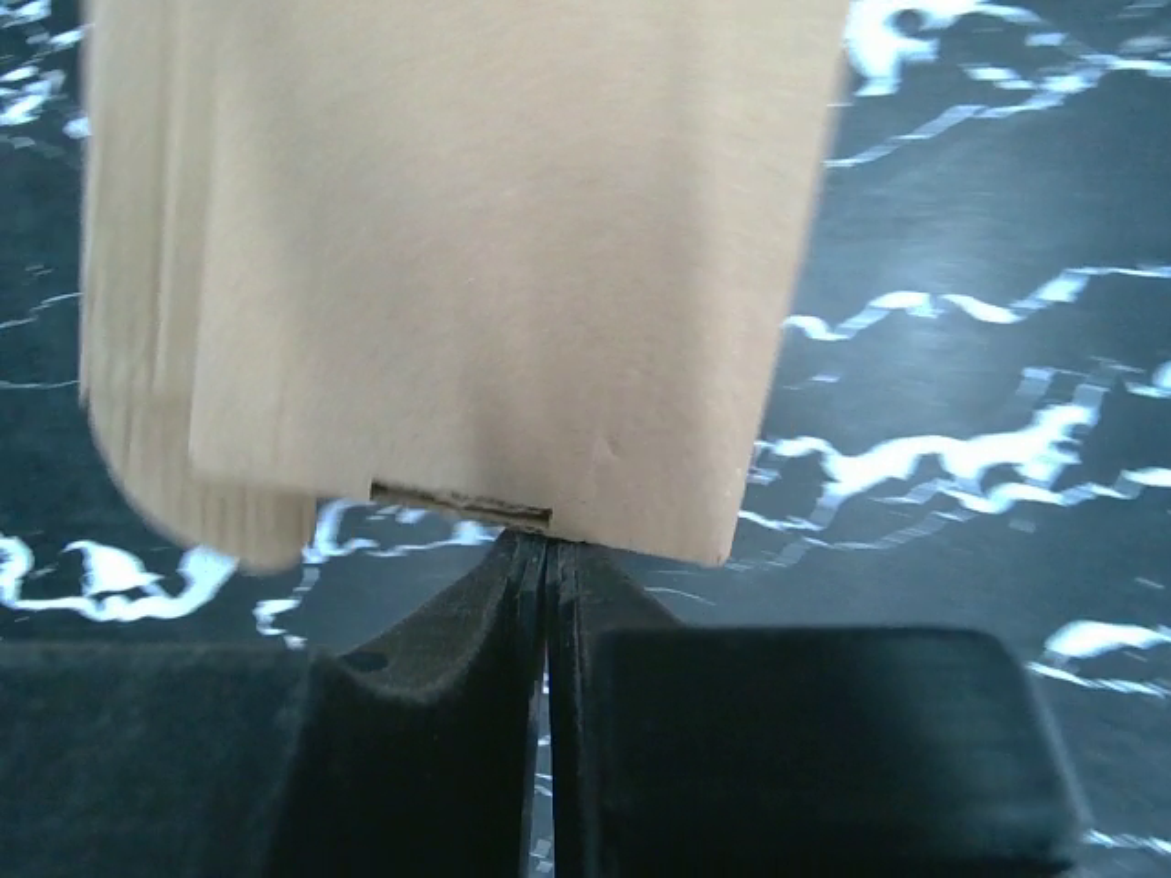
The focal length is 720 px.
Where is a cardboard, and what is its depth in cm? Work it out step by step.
Pixel: (505, 229)
Opposite edges: (211, 182), (793, 285)
Size in pixels = sqrt((793 - 211)^2 + (285 - 182)^2) = 591 px
True size: about 10.5 cm
Depth = focal length * true size / size in pixels = 720 * 10.5 / 591 = 12.8 cm
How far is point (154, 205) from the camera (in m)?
0.142
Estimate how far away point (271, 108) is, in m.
0.125
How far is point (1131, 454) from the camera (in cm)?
17.5
